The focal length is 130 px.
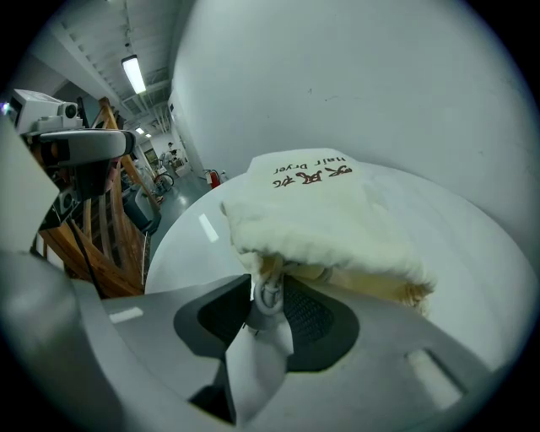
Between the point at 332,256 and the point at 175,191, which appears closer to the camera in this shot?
the point at 332,256

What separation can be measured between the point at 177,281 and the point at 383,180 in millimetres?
428

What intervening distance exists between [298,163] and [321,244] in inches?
4.70

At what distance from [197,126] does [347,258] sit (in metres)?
1.97

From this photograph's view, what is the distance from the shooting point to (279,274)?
4.03 inches

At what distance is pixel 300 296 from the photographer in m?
0.07

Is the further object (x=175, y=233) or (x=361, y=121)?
(x=361, y=121)

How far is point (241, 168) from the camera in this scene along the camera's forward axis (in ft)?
3.31

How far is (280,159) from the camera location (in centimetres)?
19.4

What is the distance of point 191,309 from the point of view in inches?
1.93

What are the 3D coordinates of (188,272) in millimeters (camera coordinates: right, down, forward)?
(-115, 83, 155)

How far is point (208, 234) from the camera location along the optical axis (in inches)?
8.13

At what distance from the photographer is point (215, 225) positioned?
0.22m

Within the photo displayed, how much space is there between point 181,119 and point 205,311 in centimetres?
298.5

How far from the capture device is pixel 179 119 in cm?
188.9

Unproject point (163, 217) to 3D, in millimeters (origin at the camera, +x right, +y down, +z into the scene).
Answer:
(-1881, 63, 1889)

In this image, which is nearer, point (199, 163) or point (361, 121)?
point (361, 121)

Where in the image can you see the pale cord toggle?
(268,285)
